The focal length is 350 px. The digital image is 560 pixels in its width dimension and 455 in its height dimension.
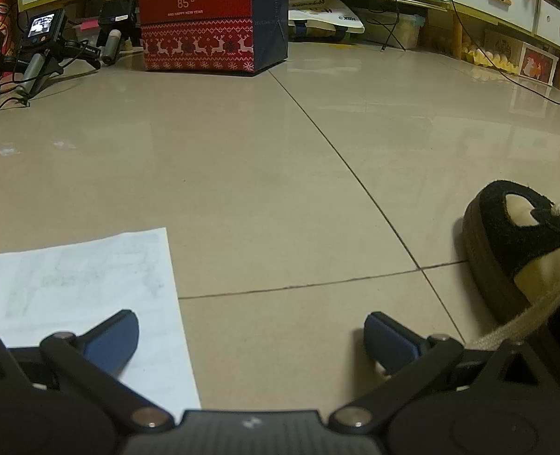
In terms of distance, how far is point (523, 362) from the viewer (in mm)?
72

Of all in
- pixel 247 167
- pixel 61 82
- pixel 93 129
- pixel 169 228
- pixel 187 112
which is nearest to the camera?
pixel 169 228

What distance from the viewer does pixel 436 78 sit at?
0.66 m

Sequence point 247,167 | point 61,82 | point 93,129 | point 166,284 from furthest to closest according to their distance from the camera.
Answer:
point 61,82
point 93,129
point 247,167
point 166,284

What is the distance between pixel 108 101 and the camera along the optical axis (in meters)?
0.43

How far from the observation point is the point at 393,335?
0.373 ft

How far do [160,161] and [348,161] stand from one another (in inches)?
6.34

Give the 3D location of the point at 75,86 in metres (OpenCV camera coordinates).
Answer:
(-0.371, -0.263, 0.520)

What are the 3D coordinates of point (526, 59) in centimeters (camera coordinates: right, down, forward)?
(108.7, -72.5, 109.1)

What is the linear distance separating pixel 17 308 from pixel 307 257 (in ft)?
0.55

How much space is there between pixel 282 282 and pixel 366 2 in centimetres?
108.7

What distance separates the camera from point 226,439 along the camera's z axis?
5.4 centimetres

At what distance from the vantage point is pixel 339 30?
0.89m

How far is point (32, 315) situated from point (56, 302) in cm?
1.6

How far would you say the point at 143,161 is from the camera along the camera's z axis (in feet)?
0.91

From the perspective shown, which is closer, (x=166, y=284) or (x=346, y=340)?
(x=346, y=340)

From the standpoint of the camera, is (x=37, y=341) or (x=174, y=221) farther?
(x=174, y=221)

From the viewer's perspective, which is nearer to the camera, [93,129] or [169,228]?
[169,228]

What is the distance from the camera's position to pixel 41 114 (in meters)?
0.40

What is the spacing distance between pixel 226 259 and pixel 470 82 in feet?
2.70

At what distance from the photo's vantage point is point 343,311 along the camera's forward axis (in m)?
0.17

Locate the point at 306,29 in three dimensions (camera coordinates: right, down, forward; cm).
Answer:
(8.5, -56.4, 87.5)

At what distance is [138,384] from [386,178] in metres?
0.23
